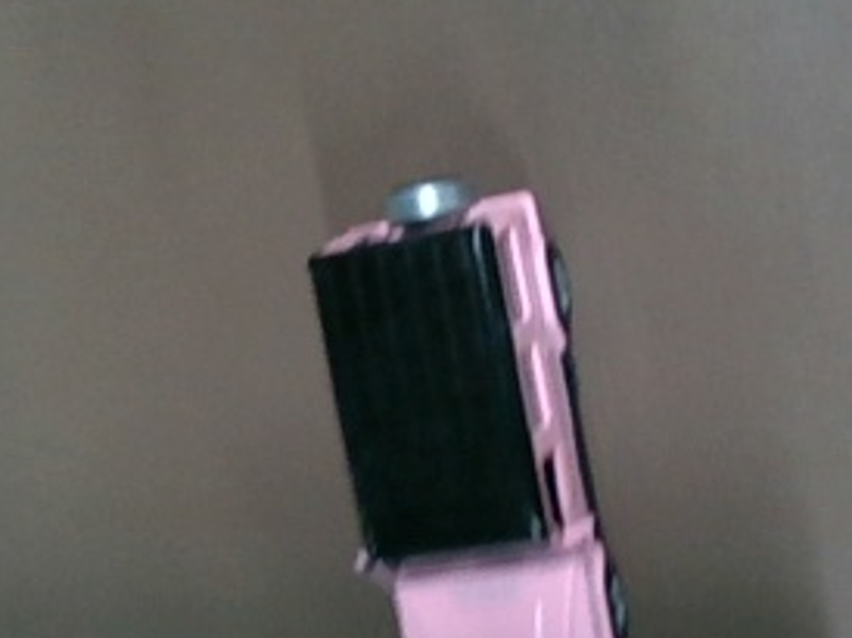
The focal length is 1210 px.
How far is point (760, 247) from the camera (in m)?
0.284
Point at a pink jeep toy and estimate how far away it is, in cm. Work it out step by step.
Location: (443, 297)
Edges: (352, 476), (579, 435)
Size in the image = sqrt((579 - 352)^2 + (476 - 435)^2) = 231 px
Actual size ≈ 5.1 cm
Depth = focal length * actual size / size in the image = 1210 * 5.1 / 231 = 26.7 cm
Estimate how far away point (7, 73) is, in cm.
32.5
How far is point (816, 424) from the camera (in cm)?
28.5
